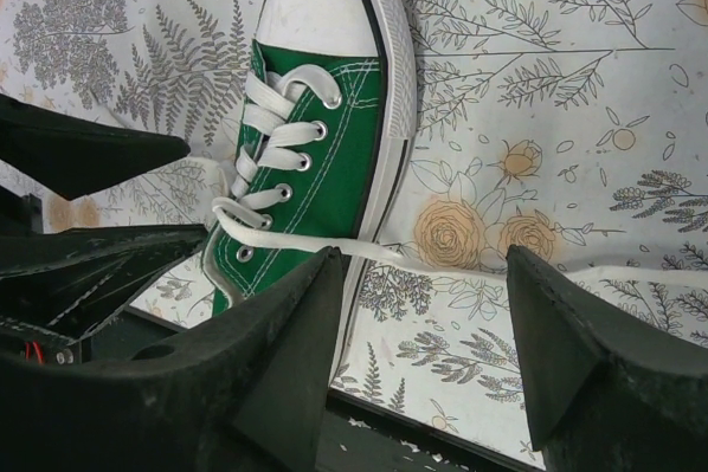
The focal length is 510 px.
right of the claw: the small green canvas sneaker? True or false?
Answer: false
